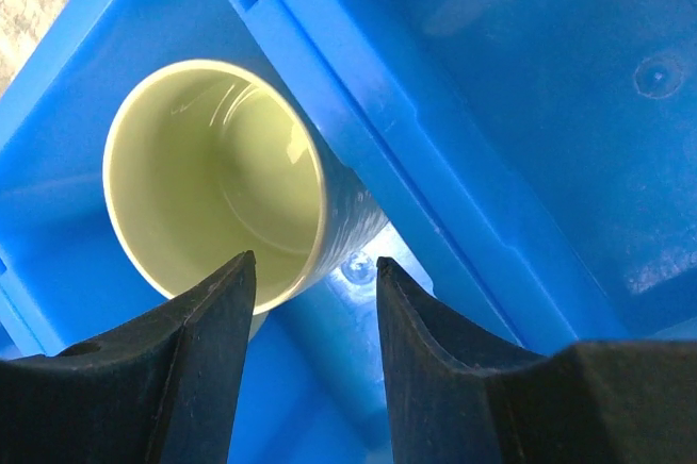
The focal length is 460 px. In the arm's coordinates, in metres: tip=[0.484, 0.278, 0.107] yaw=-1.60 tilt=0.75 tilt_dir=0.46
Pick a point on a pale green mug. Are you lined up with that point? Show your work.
Pale green mug: pixel (227, 179)
Going straight down, the gripper lands at: (318, 260)
Gap right in the image ≈ -0.082 m
Gap up in the image ≈ 0.012 m
Image right, in the arm's axes = (cos(yaw), sin(yaw)) = (cos(-1.60), sin(-1.60)) = (-0.029, -1.000)
Image up, in the arm's axes = (-sin(yaw), cos(yaw)) = (1.000, -0.029)
Move = gap right · image right + gap up · image up = -0.082 · (-0.029, -1.000) + 0.012 · (1.000, -0.029) = (0.014, 0.082) m
Goal = tip + move = (0.484, 0.278) + (0.014, 0.082) = (0.498, 0.360) m
Length of the move = √(0.014² + 0.082²) = 0.083 m
Lined up (within 0.02 m)? 0.083 ≥ 0.02, so no
